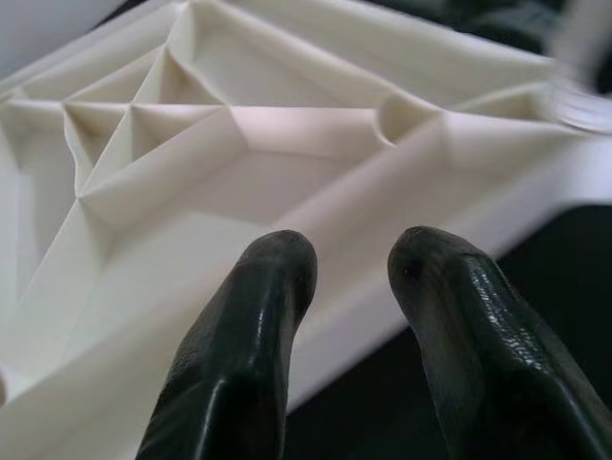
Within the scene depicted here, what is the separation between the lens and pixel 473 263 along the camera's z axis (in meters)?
0.069

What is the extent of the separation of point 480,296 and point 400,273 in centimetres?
2.6

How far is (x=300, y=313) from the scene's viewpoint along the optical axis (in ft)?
0.269

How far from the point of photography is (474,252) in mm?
75

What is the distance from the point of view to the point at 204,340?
0.203 ft

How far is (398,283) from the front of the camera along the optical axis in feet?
0.296

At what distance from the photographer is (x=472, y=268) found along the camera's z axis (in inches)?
2.69

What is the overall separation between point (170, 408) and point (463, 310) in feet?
0.147

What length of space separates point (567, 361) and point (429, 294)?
0.023 m

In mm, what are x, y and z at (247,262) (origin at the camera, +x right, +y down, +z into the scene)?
(-11, 6, 79)

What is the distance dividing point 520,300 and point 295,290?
3.8cm

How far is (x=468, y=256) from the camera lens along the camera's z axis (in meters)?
0.072

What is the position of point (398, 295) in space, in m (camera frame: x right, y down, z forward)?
(0.020, 0.014, 0.091)

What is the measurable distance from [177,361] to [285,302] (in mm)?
19

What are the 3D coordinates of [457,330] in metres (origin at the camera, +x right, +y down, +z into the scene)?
(0.024, 0.016, 0.065)

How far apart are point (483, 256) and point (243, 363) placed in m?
0.045

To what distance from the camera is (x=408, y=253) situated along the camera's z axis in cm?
8.6

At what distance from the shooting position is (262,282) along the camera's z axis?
72 millimetres
